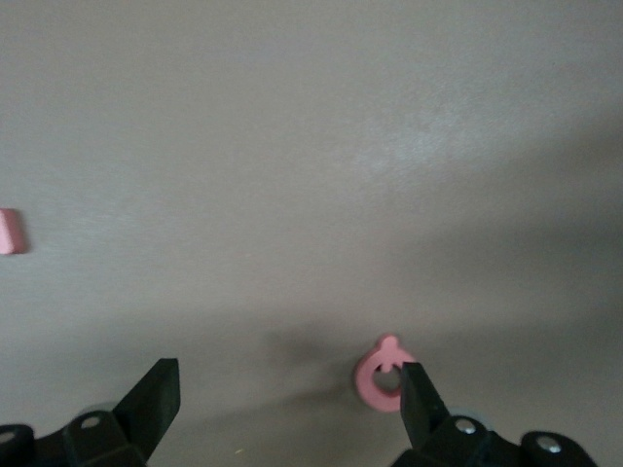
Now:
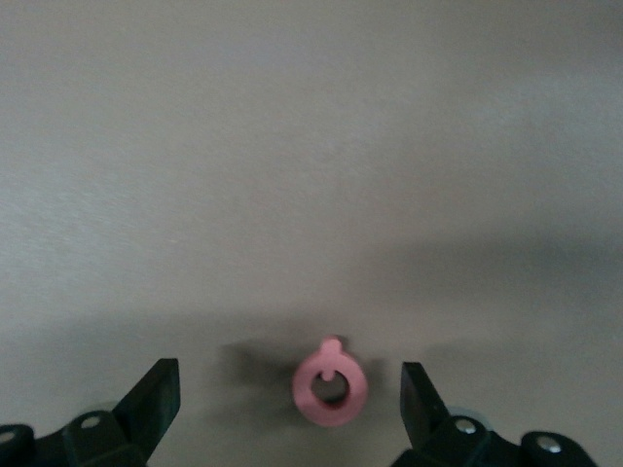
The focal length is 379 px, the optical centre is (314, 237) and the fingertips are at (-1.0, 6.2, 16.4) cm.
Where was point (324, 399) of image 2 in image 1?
[384, 389]
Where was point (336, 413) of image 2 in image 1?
[394, 400]
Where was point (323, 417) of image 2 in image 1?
[384, 404]
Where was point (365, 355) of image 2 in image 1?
[417, 349]
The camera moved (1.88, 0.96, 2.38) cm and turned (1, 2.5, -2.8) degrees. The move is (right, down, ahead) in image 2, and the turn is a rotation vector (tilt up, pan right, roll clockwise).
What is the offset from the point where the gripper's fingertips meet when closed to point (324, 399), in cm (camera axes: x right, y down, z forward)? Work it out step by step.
Same point in image 1: (384, 389)
Lens distortion: small
With the camera's turn undone = (384, 389) rotated by (-1, -2.5, 2.8) degrees = (360, 399)
Shift in x = 360 − 324 = 36 px
Pixels from centre = 360 − 314 = 46 px
Depth = (focal length × move right − pixels from centre × move ahead) ÷ shift = (379 × 1.88 − 46 × 2.38) ÷ 36 = (712.52 − 109.48) ÷ 36 = 603.04 ÷ 36 = 16.8 cm
Right of the camera = (x − centre x) × depth ÷ focal length = (324 − 314) × 16.8 ÷ 379 = 0.4 cm
Down from the camera = (y − centre y) × depth ÷ focal length = (399 − 237) × 16.8 ÷ 379 = 7.2 cm
From the fingertips = (right, down, depth) − fingertips = (0.4, 7.2, 16.8) − (-1.0, 6.2, 16.4) = (1.4, 1.0, 0.4) cm
Would closing now pinch that exact spot? maybe
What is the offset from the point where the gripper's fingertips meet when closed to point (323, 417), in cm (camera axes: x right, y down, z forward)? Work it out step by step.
Same point in image 1: (384, 404)
Lens distortion: small
With the camera's turn undone = (384, 404) rotated by (-1, -2.5, 2.8) degrees = (359, 414)
Shift in x = 359 − 323 = 36 px
Pixels from centre = 359 − 314 = 45 px
Depth = (focal length × move right − pixels from centre × move ahead) ÷ shift = (379 × 1.88 − 45 × 2.38) ÷ 36 = (712.52 − 107.1) ÷ 36 = 605.42 ÷ 36 = 16.8 cm
Right of the camera = (x − centre x) × depth ÷ focal length = (323 − 314) × 16.8 ÷ 379 = 0.4 cm
Down from the camera = (y − centre y) × depth ÷ focal length = (417 − 237) × 16.8 ÷ 379 = 8.0 cm
From the fingertips = (right, down, depth) − fingertips = (0.4, 8.0, 16.8) − (-1.0, 6.2, 16.4) = (1.4, 1.8, 0.4) cm
Would closing now pinch that exact spot? no
